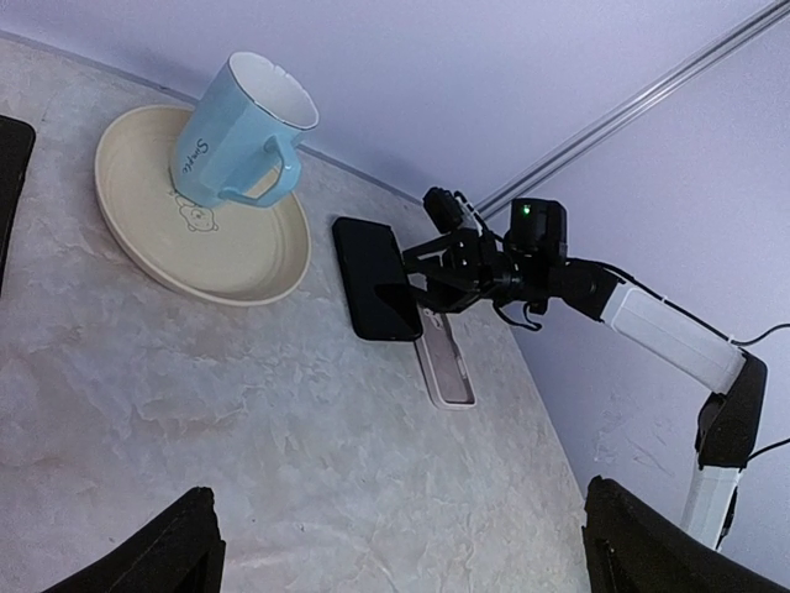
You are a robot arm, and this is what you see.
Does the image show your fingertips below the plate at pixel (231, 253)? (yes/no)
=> Yes.
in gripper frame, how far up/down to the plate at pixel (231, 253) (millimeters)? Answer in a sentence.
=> The gripper's vertical error to the plate at pixel (231, 253), expressed in its own frame, is 27 millimetres down.
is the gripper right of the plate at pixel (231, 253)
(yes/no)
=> Yes
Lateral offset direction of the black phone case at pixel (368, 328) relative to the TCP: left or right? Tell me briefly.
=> Left, I think.
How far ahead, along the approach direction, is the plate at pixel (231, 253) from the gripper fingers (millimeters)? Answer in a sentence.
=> I'd say 249 millimetres.
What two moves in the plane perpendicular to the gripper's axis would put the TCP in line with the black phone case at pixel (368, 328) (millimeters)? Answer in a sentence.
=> The alignment correction needed for the black phone case at pixel (368, 328) in the end effector's frame is 26 millimetres to the left and 120 millimetres down.
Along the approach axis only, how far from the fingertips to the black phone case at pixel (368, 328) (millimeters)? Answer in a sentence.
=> The black phone case at pixel (368, 328) is 296 millimetres ahead.
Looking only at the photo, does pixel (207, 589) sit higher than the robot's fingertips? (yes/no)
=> No.
